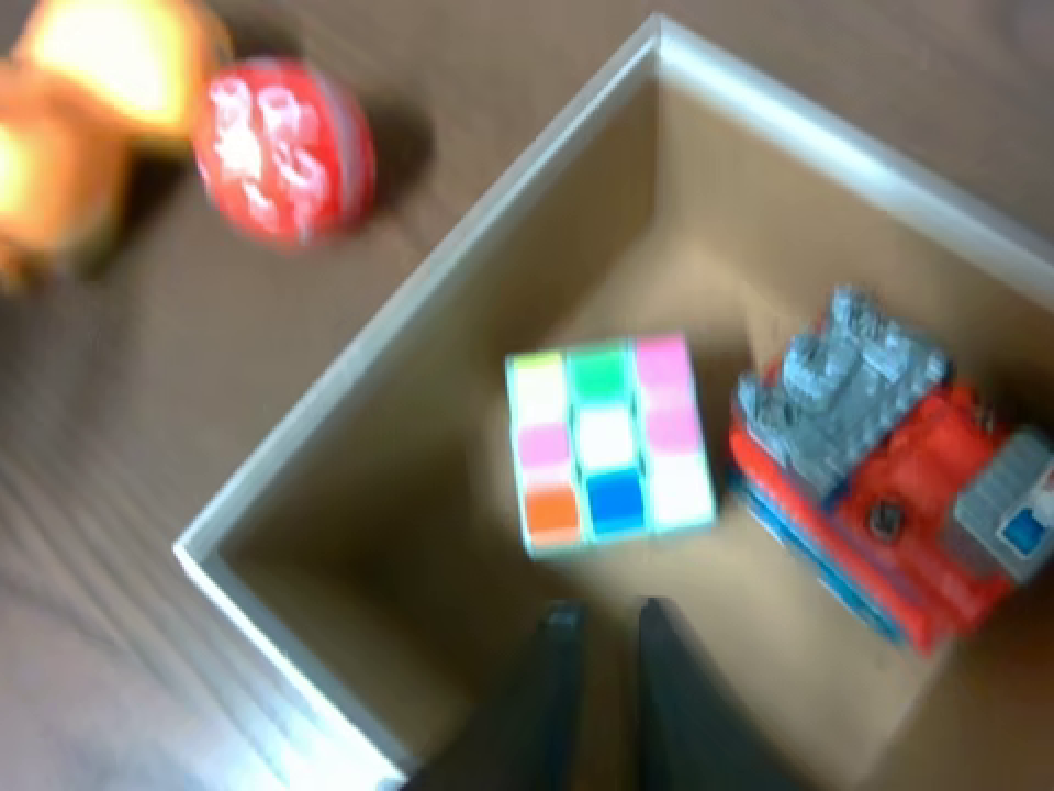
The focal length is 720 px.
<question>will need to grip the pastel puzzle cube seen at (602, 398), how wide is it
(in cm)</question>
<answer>5.5 cm</answer>
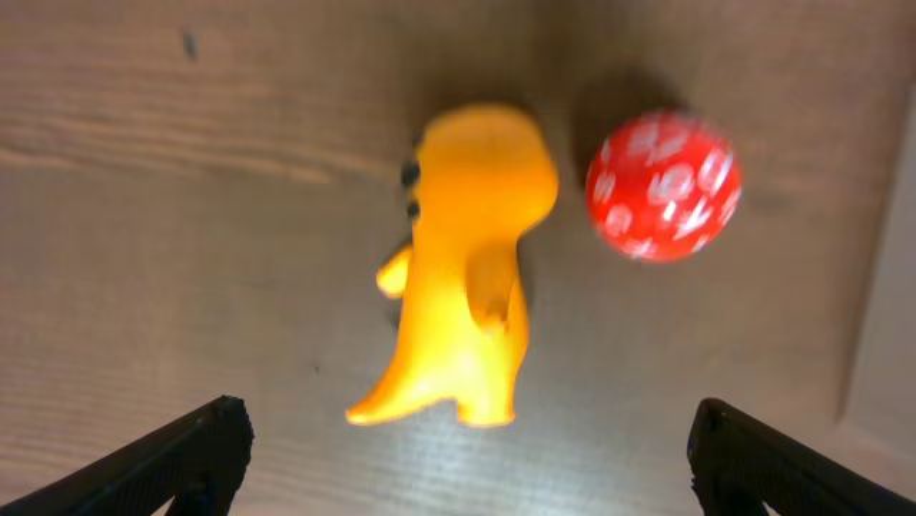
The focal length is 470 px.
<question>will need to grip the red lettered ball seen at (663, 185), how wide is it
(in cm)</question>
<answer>5.8 cm</answer>
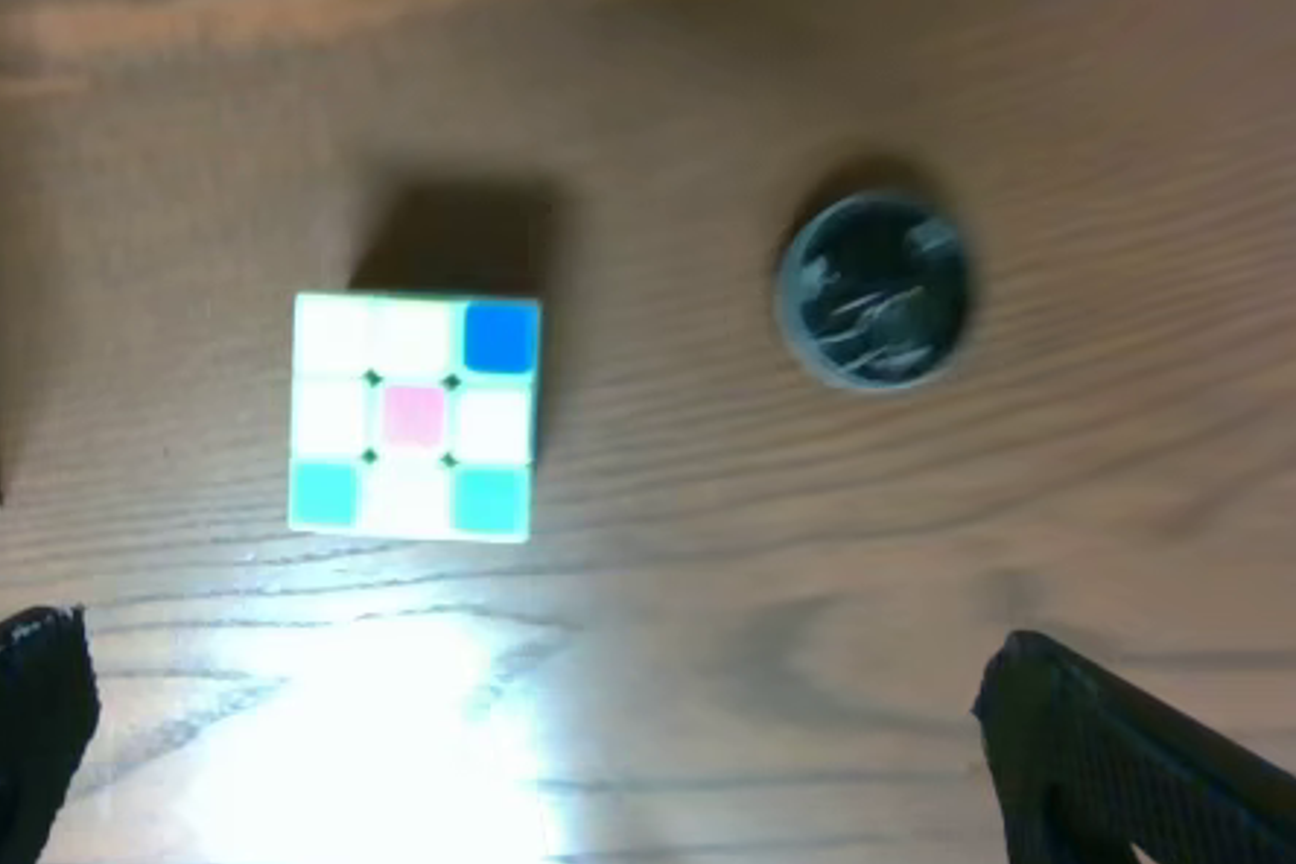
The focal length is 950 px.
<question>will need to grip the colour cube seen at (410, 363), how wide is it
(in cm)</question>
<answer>5.5 cm</answer>
